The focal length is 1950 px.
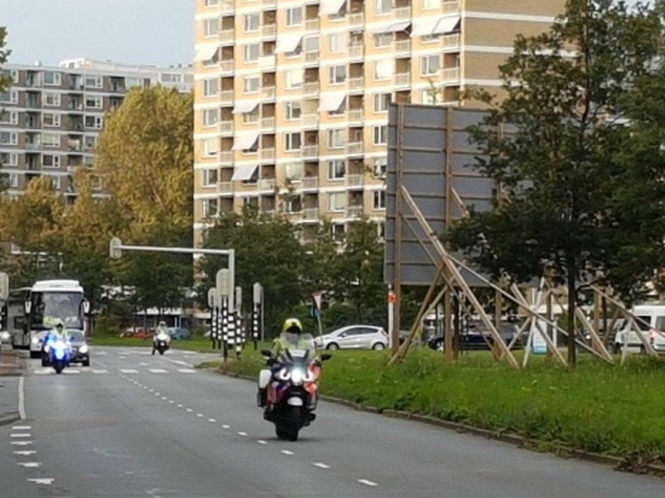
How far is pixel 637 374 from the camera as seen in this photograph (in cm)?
4316

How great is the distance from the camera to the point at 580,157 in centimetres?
4838

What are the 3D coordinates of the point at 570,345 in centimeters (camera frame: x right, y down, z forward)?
(590, 239, 4847)

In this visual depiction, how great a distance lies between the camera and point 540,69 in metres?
49.2

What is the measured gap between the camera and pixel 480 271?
4996 cm

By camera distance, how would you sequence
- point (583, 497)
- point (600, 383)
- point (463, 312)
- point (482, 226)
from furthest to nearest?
1. point (463, 312)
2. point (482, 226)
3. point (600, 383)
4. point (583, 497)

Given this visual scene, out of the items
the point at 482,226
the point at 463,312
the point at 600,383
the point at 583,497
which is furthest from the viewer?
the point at 463,312

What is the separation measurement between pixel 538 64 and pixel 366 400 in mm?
13252

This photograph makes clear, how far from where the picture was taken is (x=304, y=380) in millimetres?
27537

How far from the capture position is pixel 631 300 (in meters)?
50.3

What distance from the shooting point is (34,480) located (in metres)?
20.8

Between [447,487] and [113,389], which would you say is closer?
[447,487]

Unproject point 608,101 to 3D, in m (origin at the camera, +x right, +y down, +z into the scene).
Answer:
(6.96, -3.71, 49.44)

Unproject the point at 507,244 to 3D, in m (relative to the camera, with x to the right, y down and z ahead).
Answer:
(4.31, -0.12, 48.18)

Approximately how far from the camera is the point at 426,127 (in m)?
49.5

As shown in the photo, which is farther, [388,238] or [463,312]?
[463,312]

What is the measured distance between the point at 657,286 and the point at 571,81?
6454mm

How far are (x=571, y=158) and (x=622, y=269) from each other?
13.0ft

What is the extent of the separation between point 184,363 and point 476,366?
24935 millimetres

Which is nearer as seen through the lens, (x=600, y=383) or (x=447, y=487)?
(x=447, y=487)

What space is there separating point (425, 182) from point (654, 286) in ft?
21.1

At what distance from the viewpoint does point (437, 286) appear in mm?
51738

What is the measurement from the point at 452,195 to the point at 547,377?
1008 cm
